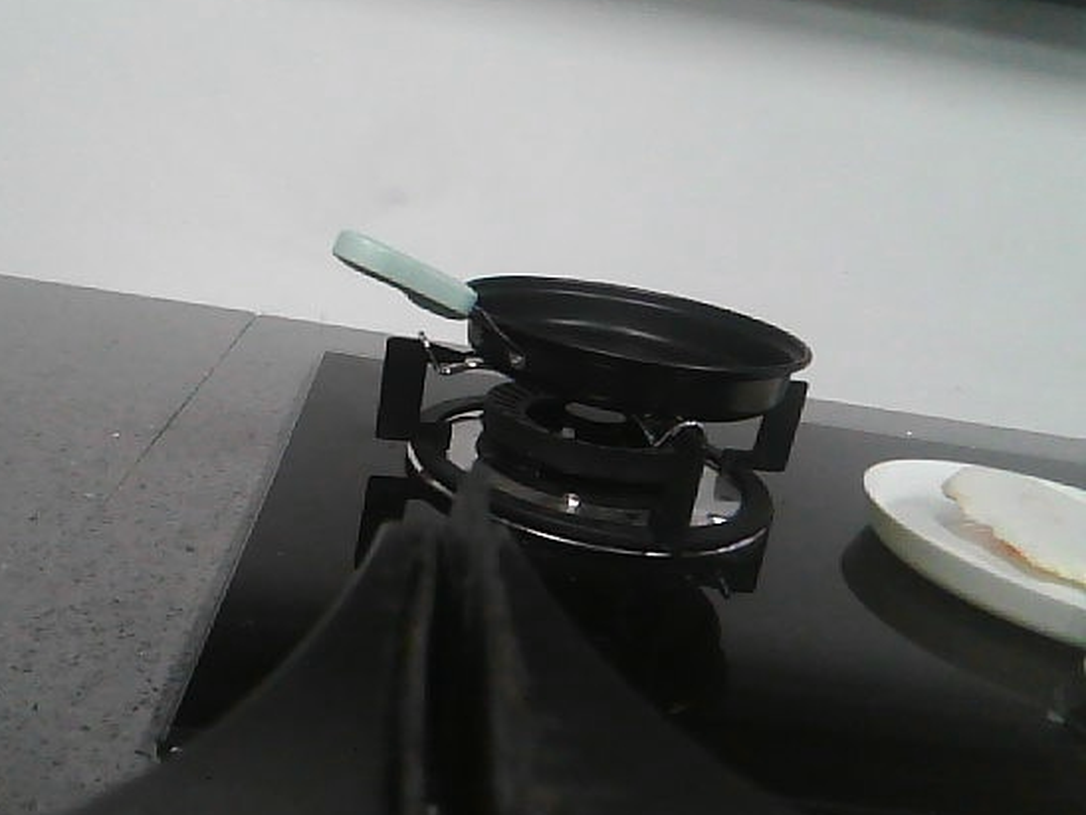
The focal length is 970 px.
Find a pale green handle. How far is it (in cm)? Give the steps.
Position in the image: (436, 290)
Endpoints: (337, 237), (471, 310)
Size in the image = √((471 − 337)² + (310 − 237)²) = 153 px
Physical size ≈ 6.3 cm
Depth = focal length × physical size ÷ size in the image = 970 × 6.3 ÷ 153 = 39.9 cm
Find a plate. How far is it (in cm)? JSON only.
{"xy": [902, 488], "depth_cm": 52.2}
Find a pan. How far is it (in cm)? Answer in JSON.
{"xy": [613, 326], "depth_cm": 53.8}
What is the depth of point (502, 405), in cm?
45.2
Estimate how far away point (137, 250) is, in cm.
72.2
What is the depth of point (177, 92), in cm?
68.8
